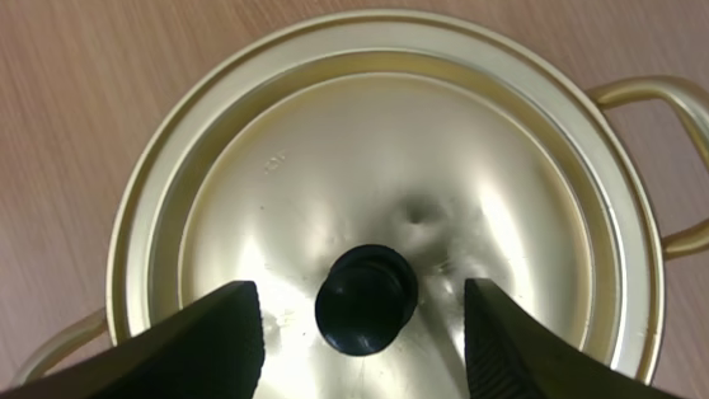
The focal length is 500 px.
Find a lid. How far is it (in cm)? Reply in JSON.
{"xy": [408, 132], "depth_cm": 15.7}
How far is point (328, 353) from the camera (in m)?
0.151
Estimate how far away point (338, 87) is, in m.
0.160
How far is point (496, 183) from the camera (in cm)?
15.4
